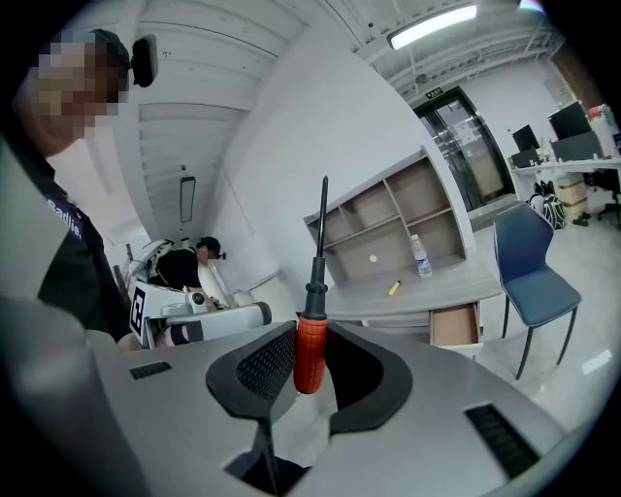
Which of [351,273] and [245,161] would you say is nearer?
[351,273]

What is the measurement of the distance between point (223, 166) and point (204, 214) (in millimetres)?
1581

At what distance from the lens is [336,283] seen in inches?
43.30

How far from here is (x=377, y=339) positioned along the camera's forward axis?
73mm

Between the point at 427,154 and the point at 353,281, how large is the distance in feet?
2.997

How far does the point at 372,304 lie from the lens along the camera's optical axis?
0.679 m

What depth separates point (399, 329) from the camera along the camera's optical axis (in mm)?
828

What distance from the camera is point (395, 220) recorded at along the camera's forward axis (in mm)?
814

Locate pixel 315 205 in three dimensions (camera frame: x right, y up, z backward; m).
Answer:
(0.039, 0.344, -1.114)

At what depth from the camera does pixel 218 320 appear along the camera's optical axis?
11.4 centimetres

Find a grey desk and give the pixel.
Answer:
[467,286]

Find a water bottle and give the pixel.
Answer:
(421, 255)

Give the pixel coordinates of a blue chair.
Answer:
(531, 272)

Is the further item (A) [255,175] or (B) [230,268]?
(B) [230,268]

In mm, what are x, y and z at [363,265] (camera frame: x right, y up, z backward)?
(393, -121, -1057)

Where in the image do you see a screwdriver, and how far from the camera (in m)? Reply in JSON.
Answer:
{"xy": [311, 348], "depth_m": 0.095}

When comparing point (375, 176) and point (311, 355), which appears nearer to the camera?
point (311, 355)

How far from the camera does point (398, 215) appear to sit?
27.06 inches

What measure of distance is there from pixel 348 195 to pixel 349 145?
0.338 metres

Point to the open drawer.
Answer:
(454, 326)

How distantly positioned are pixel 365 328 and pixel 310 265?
1.301 meters

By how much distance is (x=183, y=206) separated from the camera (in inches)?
69.22
